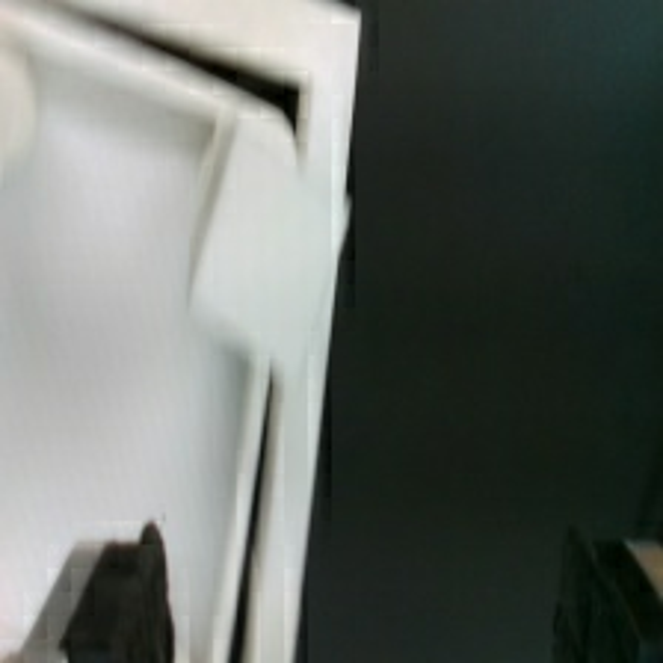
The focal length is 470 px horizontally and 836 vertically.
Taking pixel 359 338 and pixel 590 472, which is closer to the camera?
pixel 359 338

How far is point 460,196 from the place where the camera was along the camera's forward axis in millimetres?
273

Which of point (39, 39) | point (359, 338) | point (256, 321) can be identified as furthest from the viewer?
point (359, 338)

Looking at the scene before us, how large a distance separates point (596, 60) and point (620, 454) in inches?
6.20

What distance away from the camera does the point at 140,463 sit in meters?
0.240

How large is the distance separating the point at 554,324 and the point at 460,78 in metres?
0.114

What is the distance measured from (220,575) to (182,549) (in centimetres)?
2.3

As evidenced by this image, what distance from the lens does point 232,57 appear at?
207 mm

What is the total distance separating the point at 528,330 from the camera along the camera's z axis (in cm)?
29.9

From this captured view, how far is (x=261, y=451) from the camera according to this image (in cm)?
24.0

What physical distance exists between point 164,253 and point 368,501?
0.141m

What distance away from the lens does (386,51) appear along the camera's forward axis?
24.9 cm

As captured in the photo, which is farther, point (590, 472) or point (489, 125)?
point (590, 472)

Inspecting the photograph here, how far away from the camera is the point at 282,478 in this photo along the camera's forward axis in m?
0.234

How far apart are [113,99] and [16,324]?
0.074m

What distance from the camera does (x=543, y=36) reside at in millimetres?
275

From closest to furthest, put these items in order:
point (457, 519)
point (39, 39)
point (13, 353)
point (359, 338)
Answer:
point (39, 39), point (13, 353), point (359, 338), point (457, 519)

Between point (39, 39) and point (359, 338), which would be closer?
point (39, 39)

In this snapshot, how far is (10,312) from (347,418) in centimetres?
16.9

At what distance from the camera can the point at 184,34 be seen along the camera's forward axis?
198mm

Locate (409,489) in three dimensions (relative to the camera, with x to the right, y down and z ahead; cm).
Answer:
(4.6, 5.7, 29.0)

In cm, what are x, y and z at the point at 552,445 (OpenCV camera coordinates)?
(14.6, 4.5, 31.7)

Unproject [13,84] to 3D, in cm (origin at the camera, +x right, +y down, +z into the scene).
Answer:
(-13.6, -5.7, 19.7)
